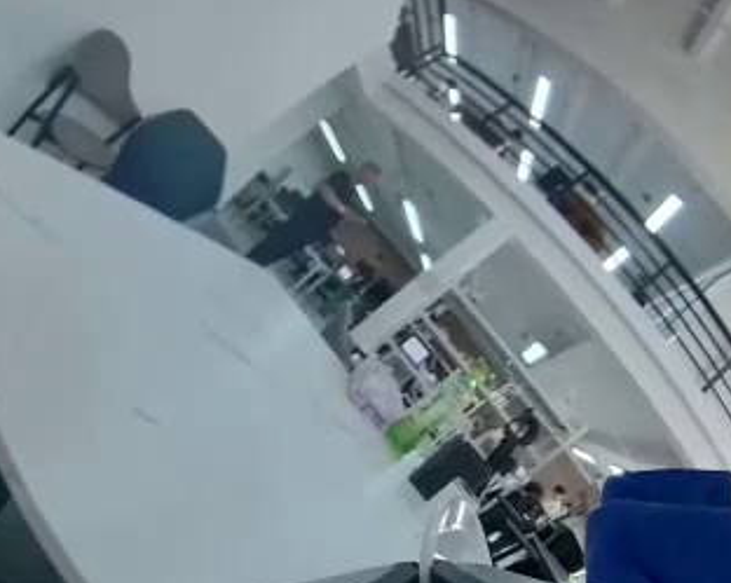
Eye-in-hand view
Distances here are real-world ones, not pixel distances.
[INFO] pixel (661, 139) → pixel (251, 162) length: 5.62 meters
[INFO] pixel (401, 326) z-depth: 3.51 meters
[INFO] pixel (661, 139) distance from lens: 3.58 meters
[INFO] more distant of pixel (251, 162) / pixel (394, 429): Pixel (251, 162)
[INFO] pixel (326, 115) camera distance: 5.78 meters
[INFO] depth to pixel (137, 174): 1.27 meters
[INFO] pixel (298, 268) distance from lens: 7.46 meters
